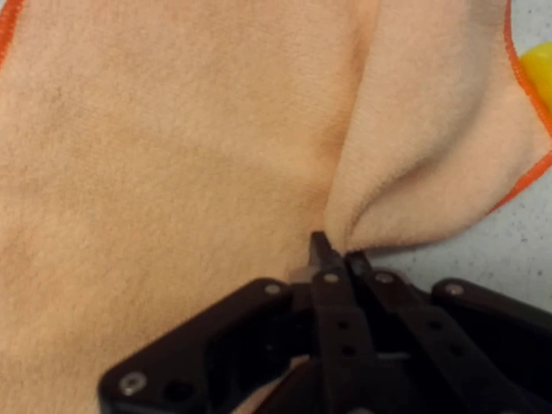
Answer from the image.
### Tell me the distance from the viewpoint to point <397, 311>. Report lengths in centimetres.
Somewhere near 10.7 centimetres.

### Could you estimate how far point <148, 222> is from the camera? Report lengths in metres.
Depth: 0.158 metres.

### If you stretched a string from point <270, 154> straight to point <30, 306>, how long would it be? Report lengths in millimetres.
Estimated: 105 millimetres.

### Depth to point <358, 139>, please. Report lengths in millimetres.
Its depth is about 159 millimetres.

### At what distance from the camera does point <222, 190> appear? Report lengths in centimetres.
It's roughly 16.4 centimetres from the lens.

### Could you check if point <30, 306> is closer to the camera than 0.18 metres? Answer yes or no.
yes

